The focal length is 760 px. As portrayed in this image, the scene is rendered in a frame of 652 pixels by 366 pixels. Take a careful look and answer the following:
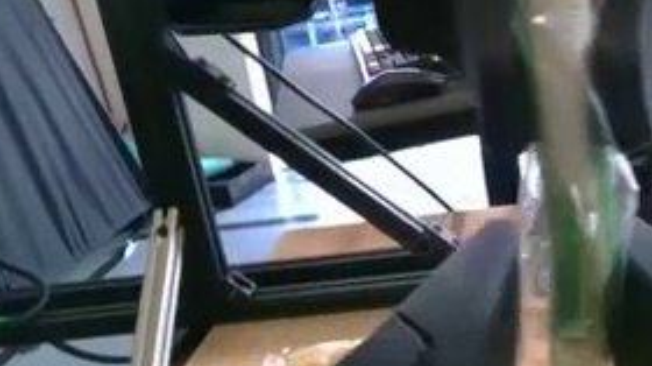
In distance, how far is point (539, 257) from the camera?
87 millimetres

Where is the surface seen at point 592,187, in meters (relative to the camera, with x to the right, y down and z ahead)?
(0.030, 0.001, 0.081)

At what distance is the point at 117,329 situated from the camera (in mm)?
721

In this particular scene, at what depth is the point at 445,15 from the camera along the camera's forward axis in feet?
0.457

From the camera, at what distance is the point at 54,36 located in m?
3.249

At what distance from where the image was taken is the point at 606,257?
85mm

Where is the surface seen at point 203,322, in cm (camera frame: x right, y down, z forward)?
(-9.4, 11.4, 67.2)

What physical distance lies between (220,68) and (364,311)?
226 millimetres

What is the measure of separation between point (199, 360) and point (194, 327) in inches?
1.77

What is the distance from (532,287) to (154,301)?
1.828 feet

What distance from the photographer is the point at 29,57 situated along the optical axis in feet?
10.045

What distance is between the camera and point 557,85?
77mm

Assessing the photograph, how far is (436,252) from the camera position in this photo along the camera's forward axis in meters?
0.605

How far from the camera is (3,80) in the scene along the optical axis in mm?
2897

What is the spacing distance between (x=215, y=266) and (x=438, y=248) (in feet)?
0.610

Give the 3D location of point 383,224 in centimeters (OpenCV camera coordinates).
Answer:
(4.8, 3.3, 60.9)

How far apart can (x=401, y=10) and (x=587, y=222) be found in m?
0.072

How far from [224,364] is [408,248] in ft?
0.532
